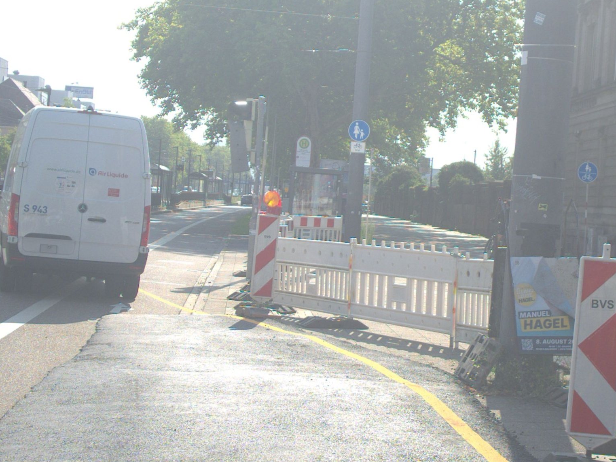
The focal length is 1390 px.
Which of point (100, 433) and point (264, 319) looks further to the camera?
point (264, 319)

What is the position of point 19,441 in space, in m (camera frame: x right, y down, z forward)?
(-1.87, 1.36, 8.99)

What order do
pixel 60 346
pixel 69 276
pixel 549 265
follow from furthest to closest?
pixel 69 276, pixel 60 346, pixel 549 265

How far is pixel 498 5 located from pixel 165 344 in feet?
145

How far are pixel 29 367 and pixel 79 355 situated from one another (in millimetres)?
1188

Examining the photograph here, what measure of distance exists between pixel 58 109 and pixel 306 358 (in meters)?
6.95

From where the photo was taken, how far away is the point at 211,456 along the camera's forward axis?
8.29m

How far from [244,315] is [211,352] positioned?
487cm

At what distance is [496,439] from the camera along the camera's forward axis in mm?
8746

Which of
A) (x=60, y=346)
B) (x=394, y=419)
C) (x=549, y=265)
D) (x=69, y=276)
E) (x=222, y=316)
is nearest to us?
(x=394, y=419)

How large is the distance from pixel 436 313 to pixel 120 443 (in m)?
7.62

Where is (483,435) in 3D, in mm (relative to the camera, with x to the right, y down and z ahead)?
(1160, 1341, 9175)

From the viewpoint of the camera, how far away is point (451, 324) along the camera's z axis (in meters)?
15.7

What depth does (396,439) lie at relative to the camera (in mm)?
8866

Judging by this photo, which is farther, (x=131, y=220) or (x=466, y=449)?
(x=131, y=220)

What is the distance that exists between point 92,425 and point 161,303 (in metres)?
10.8

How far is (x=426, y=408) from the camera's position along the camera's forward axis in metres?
10.2

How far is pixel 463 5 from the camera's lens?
55.6m

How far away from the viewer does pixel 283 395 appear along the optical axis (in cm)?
1065

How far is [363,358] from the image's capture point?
13.5 meters

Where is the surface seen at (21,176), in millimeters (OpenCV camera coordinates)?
(-4435, -835, 21450)

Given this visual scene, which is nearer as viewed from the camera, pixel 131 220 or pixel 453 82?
pixel 131 220

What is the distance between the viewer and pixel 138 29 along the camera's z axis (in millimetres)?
61253
